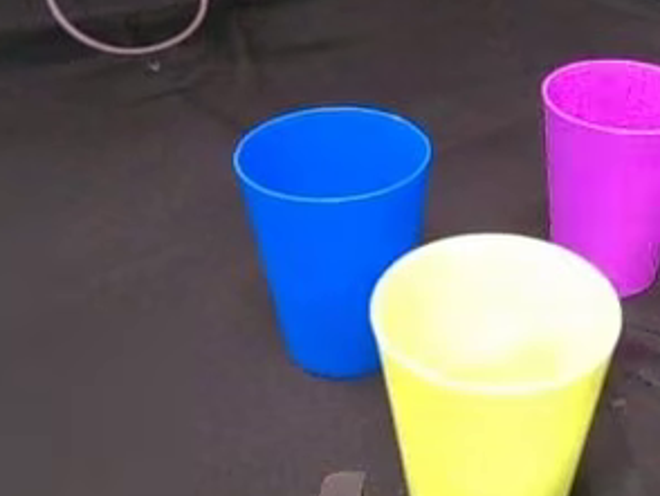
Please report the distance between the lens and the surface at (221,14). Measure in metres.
0.629 m.
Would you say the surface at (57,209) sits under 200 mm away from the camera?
No.
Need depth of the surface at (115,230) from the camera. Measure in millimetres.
414 mm.
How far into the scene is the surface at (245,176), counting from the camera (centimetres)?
29.8 cm.
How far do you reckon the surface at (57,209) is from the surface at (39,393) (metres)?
0.124 m.
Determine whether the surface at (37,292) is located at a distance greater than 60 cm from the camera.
No.
